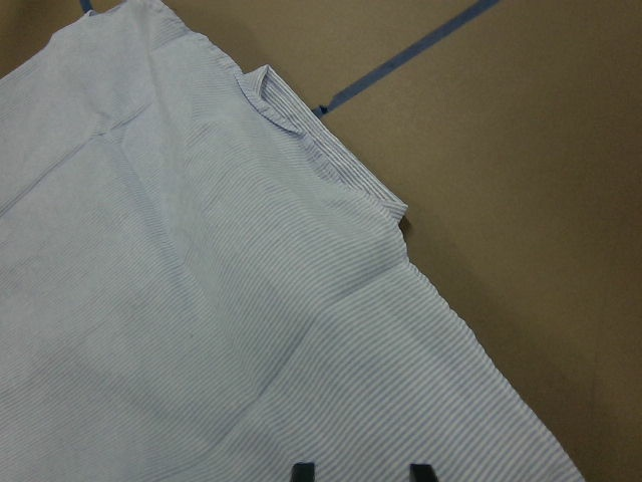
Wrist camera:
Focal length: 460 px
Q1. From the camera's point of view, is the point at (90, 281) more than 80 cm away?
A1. No

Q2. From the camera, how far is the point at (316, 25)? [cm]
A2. Around 36.6 cm

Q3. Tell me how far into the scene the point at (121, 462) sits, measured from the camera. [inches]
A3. Around 10.9 in

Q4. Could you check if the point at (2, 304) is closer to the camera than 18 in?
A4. Yes

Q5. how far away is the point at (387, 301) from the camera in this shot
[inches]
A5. Around 9.3 in

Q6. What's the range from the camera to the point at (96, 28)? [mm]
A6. Around 436 mm

